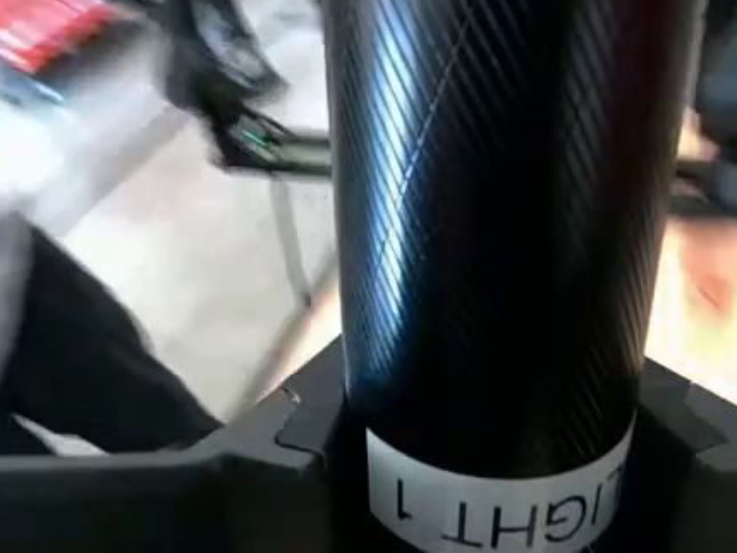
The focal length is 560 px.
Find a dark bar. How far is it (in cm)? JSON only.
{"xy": [511, 40], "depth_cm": 4.7}
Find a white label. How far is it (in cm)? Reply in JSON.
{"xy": [452, 512], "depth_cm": 6.2}
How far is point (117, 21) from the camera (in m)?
3.110
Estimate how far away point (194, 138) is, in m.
2.488
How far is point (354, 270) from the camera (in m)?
0.060
